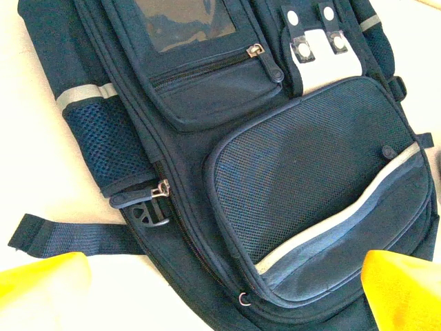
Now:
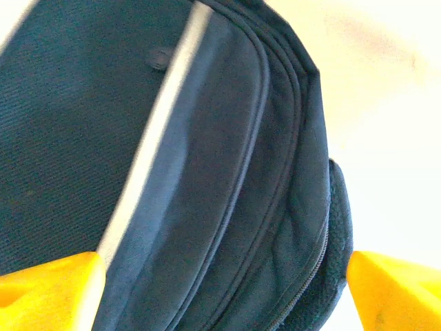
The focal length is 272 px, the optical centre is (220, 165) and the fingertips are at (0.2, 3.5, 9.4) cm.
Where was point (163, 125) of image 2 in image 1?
[375, 187]
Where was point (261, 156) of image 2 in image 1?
[408, 234]
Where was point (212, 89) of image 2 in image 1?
[400, 184]
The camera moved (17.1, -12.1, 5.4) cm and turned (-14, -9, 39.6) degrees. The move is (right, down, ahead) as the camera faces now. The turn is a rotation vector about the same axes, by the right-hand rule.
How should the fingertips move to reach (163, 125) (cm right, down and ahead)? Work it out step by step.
Same point in image 1: (375, 187)
Lens distortion: small
Without the rotation = (375, 187) rotated by (14, 9, -39.6) degrees = (396, -15)
Parallax in x = 396 − 163 = 233 px
Pixels from centre = 396 − 220 = 176 px
Depth = (focal length × move right − pixels from centre × move ahead) / parallax = (272 × 17.1 − 176 × 5.4) / 233 = (4651.2 − 950.4) / 233 = 3700.8 / 233 = 15.9 cm
Right of the camera = (x − centre x) × depth / focal length = (163 − 220) × 15.9 / 272 = -3.3 cm
Down from the camera = (y − centre y) × depth / focal length = (125 − 165) × 15.9 / 272 = -2.3 cm
Offset = (right, down, depth) − fingertips = (-3.3, -2.3, 15.9) − (0.2, 3.5, 9.4) = (-3.5, -5.8, 6.5) cm
Would the fingertips close on that exact spot? no
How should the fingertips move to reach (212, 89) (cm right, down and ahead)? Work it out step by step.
Same point in image 1: (400, 184)
Lens distortion: small
Without the rotation = (400, 184) rotated by (14, 9, -39.6) degrees = (422, -42)
Parallax in x = 422 − 212 = 210 px
Pixels from centre = 422 − 220 = 202 px
Depth = (focal length × move right − pixels from centre × move ahead) / parallax = (272 × 17.1 − 202 × 5.4) / 210 = (4651.2 − 1090.8) / 210 = 3560.4 / 210 = 17.0 cm
Right of the camera = (x − centre x) × depth / focal length = (212 − 220) × 17.0 / 272 = -0.5 cm
Down from the camera = (y − centre y) × depth / focal length = (89 − 165) × 17.0 / 272 = -4.8 cm
Offset = (right, down, depth) − fingertips = (-0.5, -4.8, 17.0) − (0.2, 3.5, 9.4) = (-0.7, -8.3, 7.6) cm
Would the fingertips close on that exact spot? no
